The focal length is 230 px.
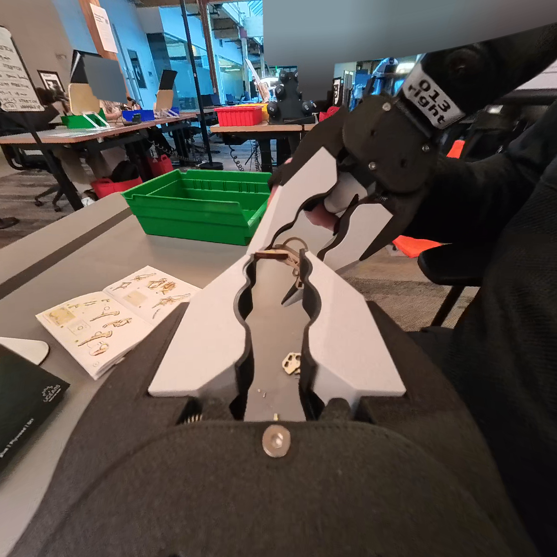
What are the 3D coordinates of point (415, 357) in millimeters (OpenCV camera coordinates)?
(42, 24, 71)

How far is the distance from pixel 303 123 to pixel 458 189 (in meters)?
1.65

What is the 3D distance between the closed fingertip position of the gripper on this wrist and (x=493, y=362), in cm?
19.4

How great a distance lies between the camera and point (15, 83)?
1164 millimetres

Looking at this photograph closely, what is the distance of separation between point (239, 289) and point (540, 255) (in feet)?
0.79

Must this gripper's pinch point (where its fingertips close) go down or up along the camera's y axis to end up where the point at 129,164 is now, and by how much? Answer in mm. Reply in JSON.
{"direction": "up", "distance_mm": 1203}

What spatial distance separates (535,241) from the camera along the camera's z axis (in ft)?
0.65

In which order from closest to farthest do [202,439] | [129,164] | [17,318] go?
1. [202,439]
2. [17,318]
3. [129,164]

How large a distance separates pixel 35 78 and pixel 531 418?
26.539ft

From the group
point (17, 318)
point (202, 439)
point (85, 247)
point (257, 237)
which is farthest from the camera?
point (85, 247)

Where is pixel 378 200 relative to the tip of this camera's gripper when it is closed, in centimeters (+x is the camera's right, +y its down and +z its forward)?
(7.3, -4.2, 1.9)

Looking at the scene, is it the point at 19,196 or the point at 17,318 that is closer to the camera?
the point at 17,318

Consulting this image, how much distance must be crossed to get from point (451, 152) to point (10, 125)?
147.89 inches

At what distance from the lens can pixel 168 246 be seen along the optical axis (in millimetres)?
525

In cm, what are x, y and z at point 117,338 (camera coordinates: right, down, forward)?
(-21.5, 8.0, 31.3)

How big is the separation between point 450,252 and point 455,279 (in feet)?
0.16

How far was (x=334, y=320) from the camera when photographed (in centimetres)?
8.4

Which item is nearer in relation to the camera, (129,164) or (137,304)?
(137,304)

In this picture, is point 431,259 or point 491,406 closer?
point 491,406

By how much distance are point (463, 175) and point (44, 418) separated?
511 millimetres

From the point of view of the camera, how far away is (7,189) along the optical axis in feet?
10.63

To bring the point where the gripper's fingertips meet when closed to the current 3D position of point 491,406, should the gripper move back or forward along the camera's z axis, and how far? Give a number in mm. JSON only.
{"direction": "forward", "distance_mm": 28}

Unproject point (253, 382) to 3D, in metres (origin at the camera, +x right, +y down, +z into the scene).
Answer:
(-0.029, 0.121, 0.270)

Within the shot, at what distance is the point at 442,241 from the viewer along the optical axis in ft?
1.04

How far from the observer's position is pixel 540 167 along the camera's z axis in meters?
0.25

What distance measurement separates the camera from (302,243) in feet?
1.68

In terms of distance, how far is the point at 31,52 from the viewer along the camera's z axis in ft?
14.93
